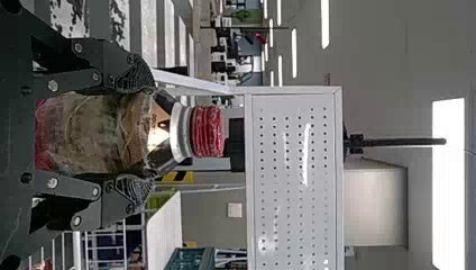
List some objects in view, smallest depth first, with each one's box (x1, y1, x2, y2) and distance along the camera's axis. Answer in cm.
- white perforated metal panel: [246, 94, 341, 270], 47.6 cm
- beige cabinet: [344, 158, 408, 246], 213.6 cm

